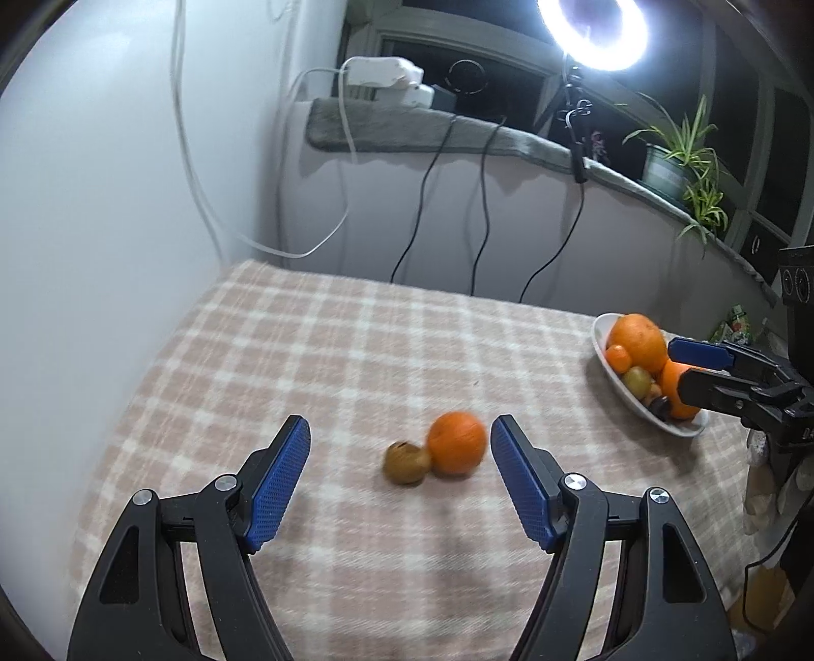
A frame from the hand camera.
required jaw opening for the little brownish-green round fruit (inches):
1.1
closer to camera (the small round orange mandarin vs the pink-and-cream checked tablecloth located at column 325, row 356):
small round orange mandarin
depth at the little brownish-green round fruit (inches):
6.6
